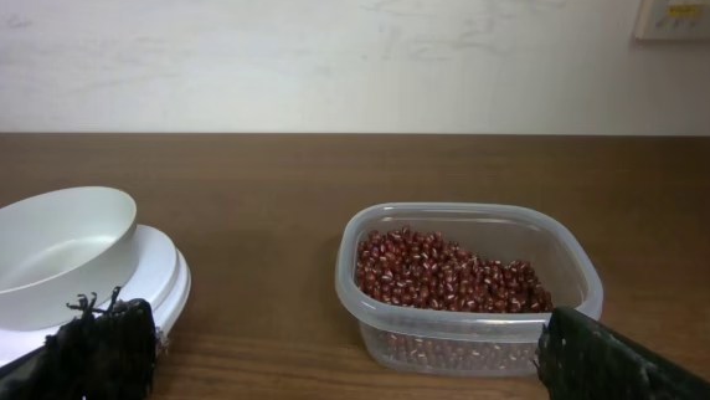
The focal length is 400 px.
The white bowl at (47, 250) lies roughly 0.338 m from the fingertips.
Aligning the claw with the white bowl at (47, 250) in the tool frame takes 0.249 m left and 0.118 m down.
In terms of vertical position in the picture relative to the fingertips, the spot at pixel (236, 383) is further down.
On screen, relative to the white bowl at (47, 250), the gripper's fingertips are lower.
